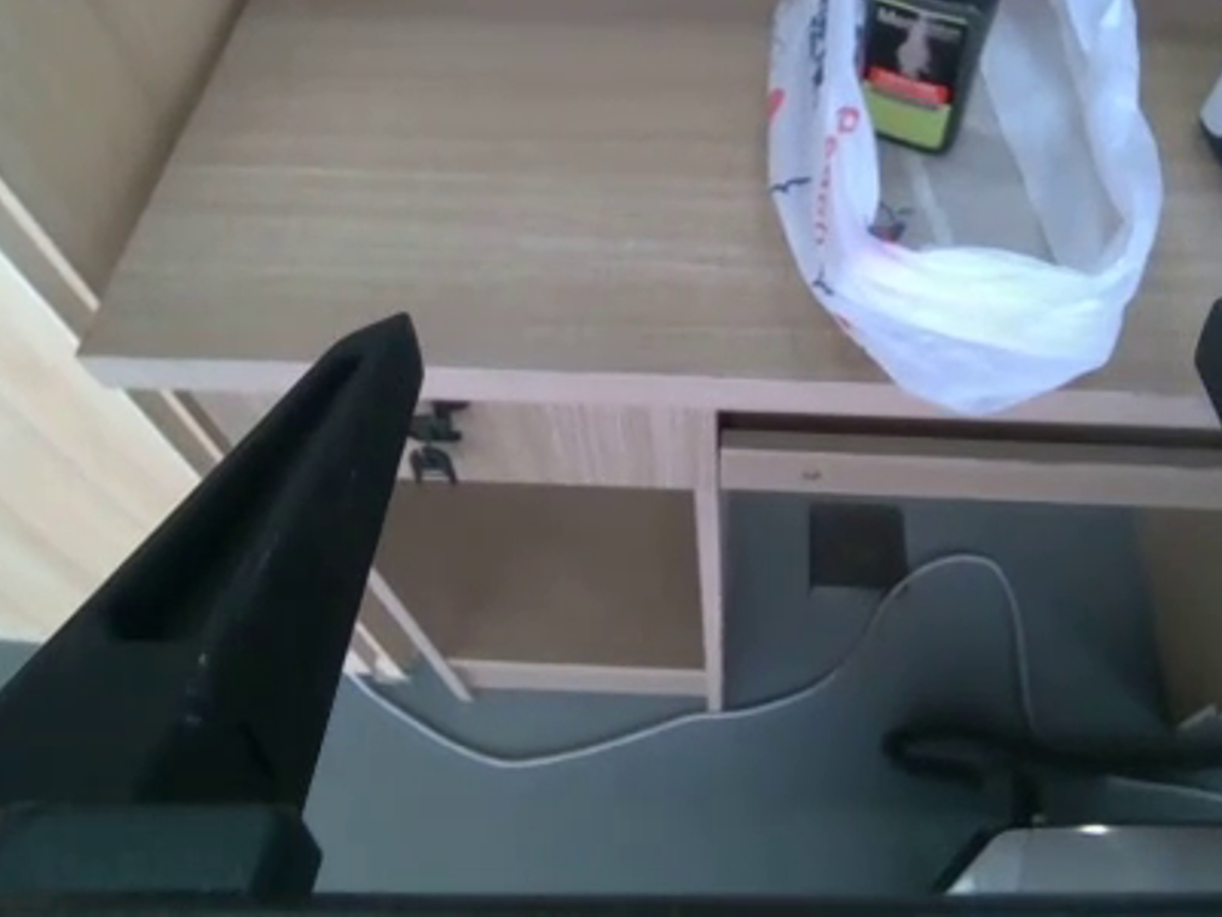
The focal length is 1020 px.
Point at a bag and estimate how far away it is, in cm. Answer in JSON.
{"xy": [973, 294], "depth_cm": 40.8}
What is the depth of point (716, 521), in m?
0.668
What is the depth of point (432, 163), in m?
0.552
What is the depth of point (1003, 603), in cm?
111.2
